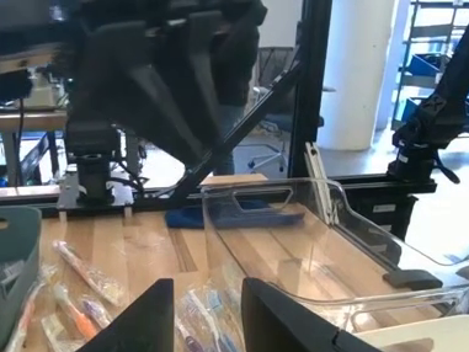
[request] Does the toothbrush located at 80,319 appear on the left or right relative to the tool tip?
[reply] Confirmed: left.
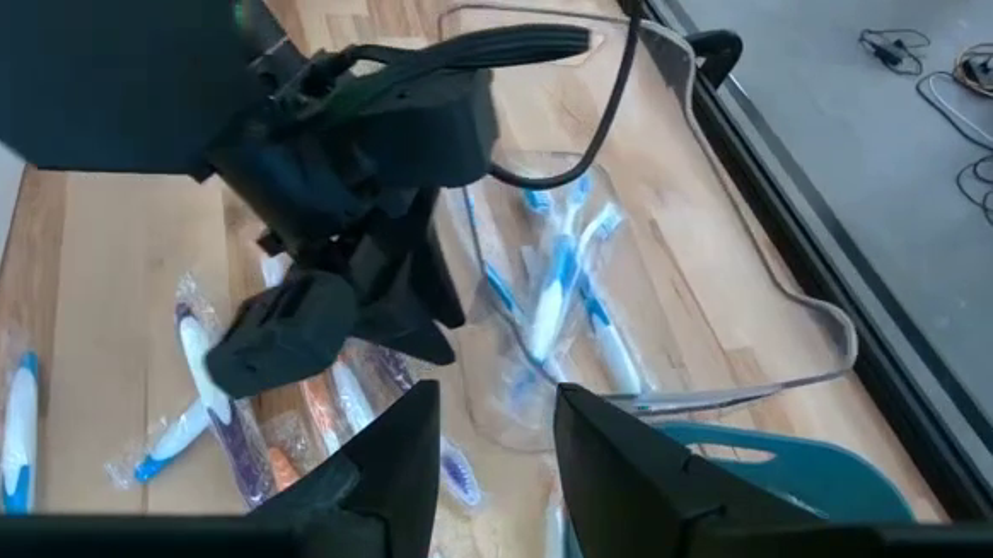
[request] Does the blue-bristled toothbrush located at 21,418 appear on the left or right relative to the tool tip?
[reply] Confirmed: left.
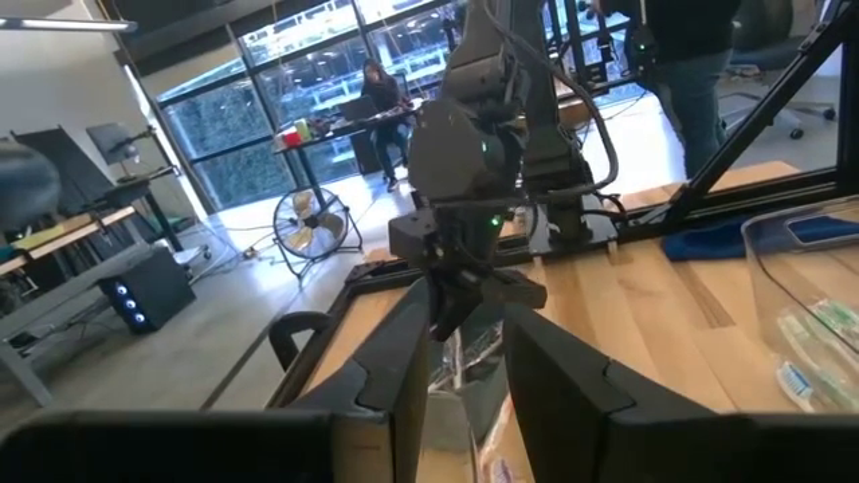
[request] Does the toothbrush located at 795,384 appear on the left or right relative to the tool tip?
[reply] Confirmed: right.
